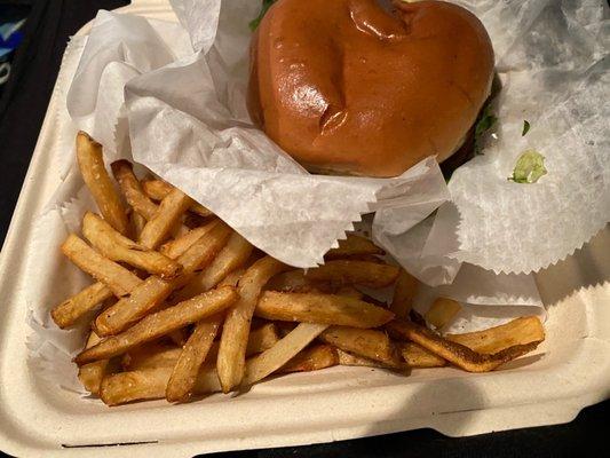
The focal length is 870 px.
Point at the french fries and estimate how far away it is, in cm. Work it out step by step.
Pixel: (239, 301)
Edge pixels: (64, 253), (531, 349)
Apparent size = √((531 - 64)² + (349 - 253)²) = 477 px
True size ≈ 19.1 cm
Depth = focal length × true size / apparent size = 870 × 19.1 / 477 = 34.8 cm
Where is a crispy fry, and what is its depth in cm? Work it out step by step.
Pixel: (161, 324)
Edge pixels: (76, 362), (236, 292)
Apparent size = √((236 - 76)² + (362 - 292)²) = 175 px
True size ≈ 6.8 cm
Depth = focal length × true size / apparent size = 870 × 6.8 / 175 = 33.8 cm
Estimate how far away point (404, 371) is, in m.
0.354
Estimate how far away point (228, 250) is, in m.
0.351
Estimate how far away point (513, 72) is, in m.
0.411
